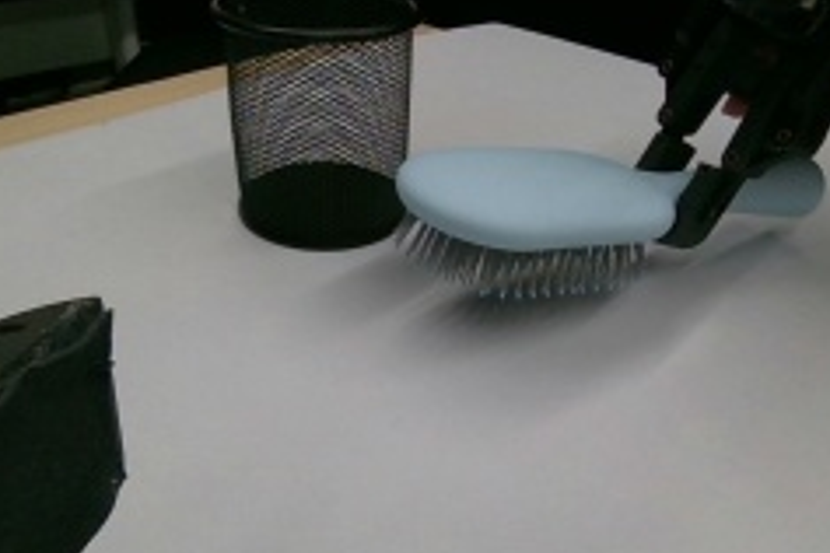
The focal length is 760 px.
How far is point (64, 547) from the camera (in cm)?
7.8
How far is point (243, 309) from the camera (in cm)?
30.9
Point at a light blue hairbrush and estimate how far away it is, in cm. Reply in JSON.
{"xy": [534, 222], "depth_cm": 27.9}
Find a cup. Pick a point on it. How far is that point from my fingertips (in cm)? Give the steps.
Where the fingertips would meet: at (501, 376), depth ≈ 11.4 cm
Cup: at (306, 54), depth ≈ 29.5 cm
Ahead = object depth - fingertip depth = 29.5 - 11.4 = 18.1 cm
Right of the fingertips ≈ -6.0 cm
Down from the fingertips ≈ -11.3 cm
Distance = sqrt(ahead^2 + right^2 + down^2) = sqrt(18.1^2 + (-6.0)^2 + (-11.3)^2) = 22.2 cm
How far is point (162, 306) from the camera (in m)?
0.307
